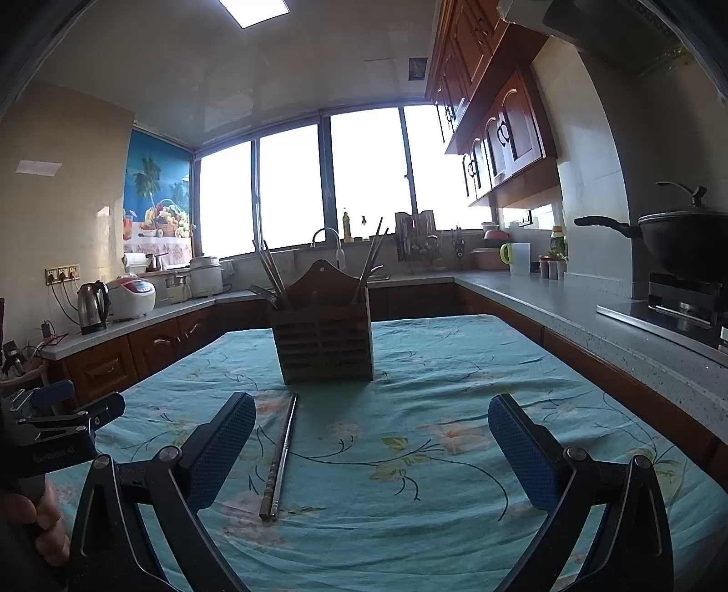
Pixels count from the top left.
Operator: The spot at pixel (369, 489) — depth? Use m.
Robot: About 0.193m from the camera.
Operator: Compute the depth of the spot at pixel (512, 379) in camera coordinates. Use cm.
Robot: Maybe 34.2cm.
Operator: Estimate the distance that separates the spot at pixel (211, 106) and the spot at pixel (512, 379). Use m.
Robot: Looks like 2.515m.
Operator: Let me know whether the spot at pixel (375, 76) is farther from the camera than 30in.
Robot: yes
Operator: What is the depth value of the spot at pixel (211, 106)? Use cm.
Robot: Estimated at 149.2cm.
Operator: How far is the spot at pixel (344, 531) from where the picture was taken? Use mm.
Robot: Somewhere near 150mm.
